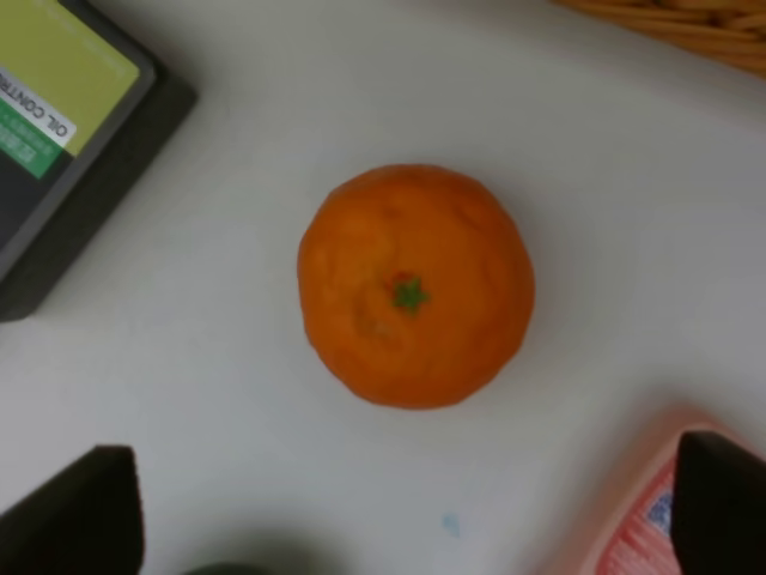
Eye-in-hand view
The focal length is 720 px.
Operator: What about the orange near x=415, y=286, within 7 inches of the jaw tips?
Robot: yep
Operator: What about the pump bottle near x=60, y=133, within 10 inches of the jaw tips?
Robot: yep
